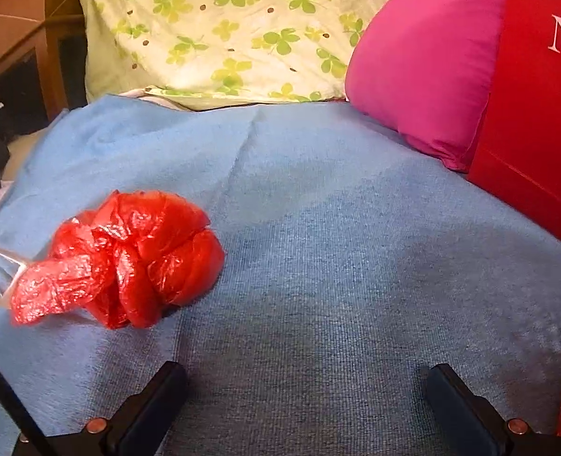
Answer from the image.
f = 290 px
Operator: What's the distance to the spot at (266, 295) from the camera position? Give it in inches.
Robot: About 5 inches from the camera.
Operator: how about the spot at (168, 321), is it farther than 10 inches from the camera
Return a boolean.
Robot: false
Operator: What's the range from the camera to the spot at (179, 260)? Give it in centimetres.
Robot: Approximately 11 centimetres.
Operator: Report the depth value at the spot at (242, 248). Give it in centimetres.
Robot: 17 centimetres or so.
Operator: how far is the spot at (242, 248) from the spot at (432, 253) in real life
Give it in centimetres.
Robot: I get 11 centimetres.
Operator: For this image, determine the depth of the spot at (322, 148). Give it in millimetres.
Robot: Close to 298 millimetres.
